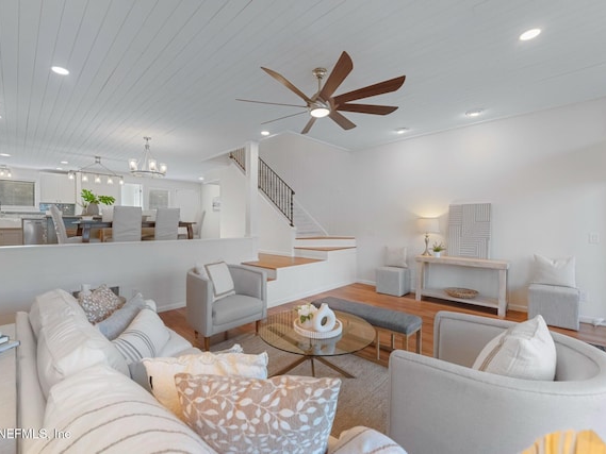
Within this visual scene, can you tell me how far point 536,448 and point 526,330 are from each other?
0.45m

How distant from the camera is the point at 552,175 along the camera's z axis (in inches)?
156

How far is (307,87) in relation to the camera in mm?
3198

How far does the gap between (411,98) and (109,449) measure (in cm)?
406

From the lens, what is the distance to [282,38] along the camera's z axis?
231 centimetres

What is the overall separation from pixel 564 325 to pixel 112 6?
5599 millimetres

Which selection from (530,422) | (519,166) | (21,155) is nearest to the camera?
(530,422)

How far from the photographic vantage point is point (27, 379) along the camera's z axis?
994 mm

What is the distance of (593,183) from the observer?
3.68 m

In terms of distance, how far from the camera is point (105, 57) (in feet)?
8.34

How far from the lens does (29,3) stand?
189cm

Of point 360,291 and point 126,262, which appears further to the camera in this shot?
point 360,291

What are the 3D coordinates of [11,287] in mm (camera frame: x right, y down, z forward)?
(-3168, 657, 2884)

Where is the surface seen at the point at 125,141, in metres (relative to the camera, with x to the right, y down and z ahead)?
(-3.51, -1.68, 5.30)

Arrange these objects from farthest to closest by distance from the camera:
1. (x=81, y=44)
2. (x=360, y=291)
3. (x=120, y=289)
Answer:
1. (x=360, y=291)
2. (x=120, y=289)
3. (x=81, y=44)

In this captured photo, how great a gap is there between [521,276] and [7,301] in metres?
6.53

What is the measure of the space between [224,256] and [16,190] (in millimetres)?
7090

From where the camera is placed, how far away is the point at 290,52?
2507mm

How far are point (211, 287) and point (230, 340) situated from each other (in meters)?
0.79

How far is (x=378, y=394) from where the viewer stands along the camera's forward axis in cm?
210

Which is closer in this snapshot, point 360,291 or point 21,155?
point 360,291

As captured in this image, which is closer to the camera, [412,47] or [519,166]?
[412,47]

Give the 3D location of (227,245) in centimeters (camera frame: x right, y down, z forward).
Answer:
(-133, 32, 477)
